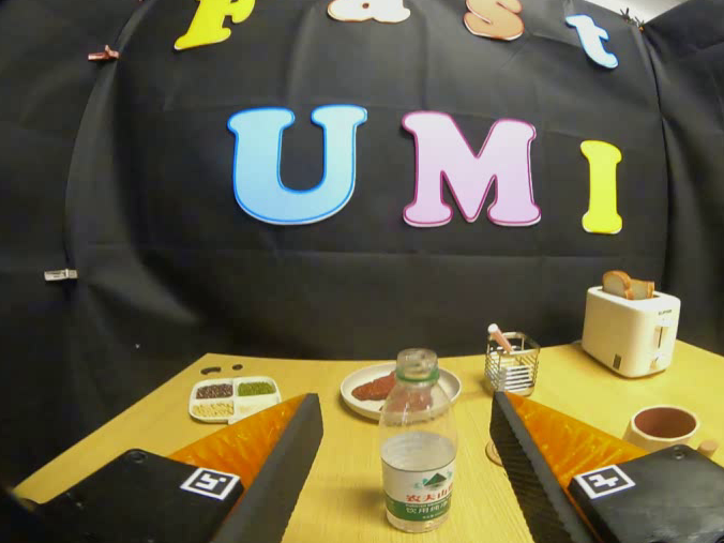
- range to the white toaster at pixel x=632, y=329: 0.47 m.
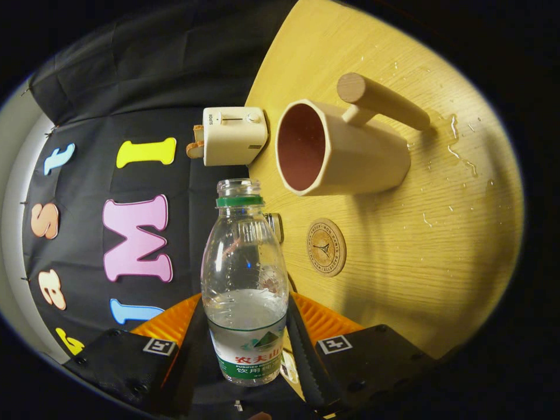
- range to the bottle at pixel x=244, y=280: 0.10 m.
